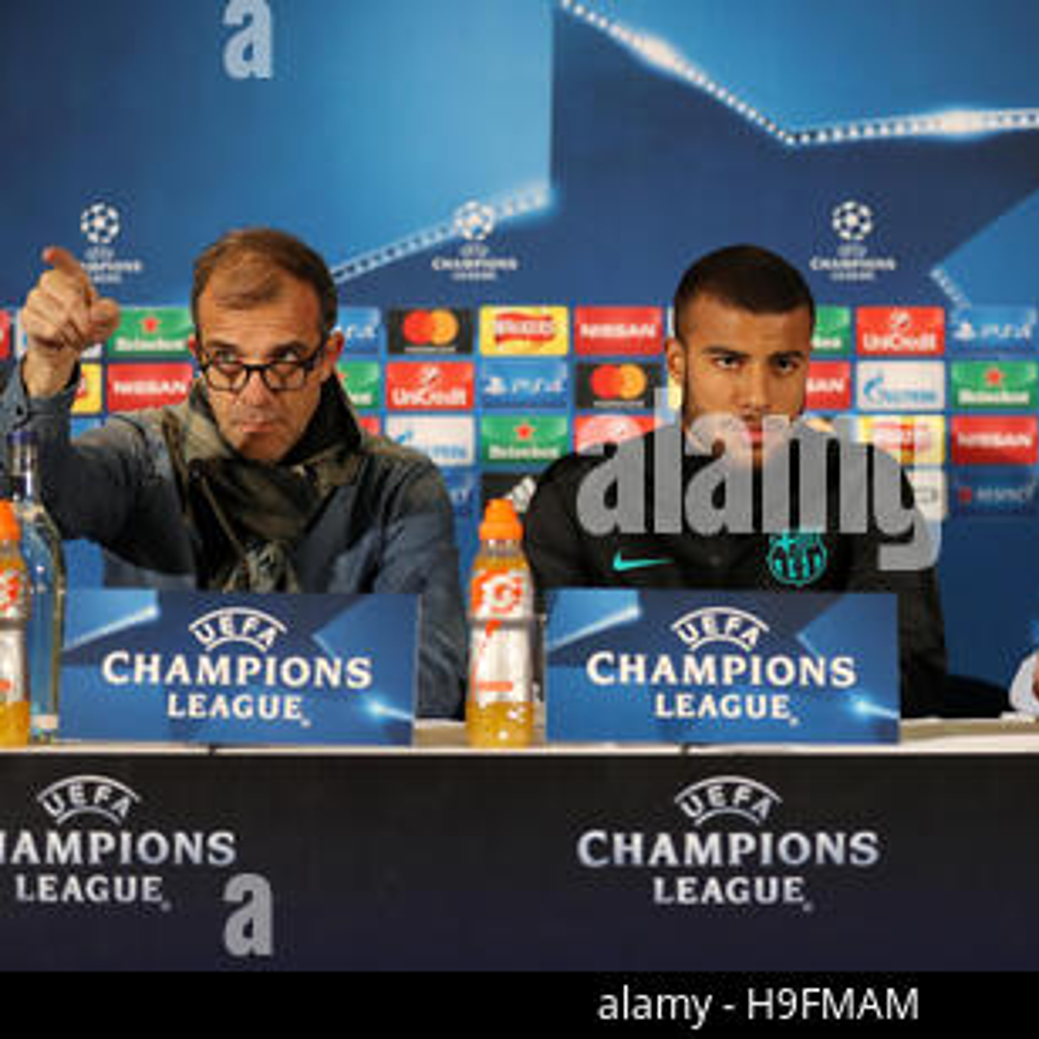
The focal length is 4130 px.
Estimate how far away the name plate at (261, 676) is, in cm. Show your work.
Endpoints: (61, 665), (417, 674)
Actual span: about 32.4 cm
Apparent span = sqrt((417 - 61)^2 + (674 - 665)^2) = 356 px
Distance = focal length * actual span / apparent span = 4130 * 32.4 / 356 = 375.9 cm
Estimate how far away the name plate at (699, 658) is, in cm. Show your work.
Endpoints: (541, 667), (897, 667)
Actual span: about 32.6 cm
Apparent span = 897 - 541 = 356 px
Distance = focal length * actual span / apparent span = 4130 * 32.6 / 356 = 378.2 cm
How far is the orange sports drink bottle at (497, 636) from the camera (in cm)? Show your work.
Endpoints: (501, 498), (500, 746)
Actual span: about 22.7 cm
Apparent span = sqrt((501 - 500)^2 + (746 - 498)^2) = 248 px
Distance = focal length * actual span / apparent span = 4130 * 22.7 / 248 = 378.0 cm
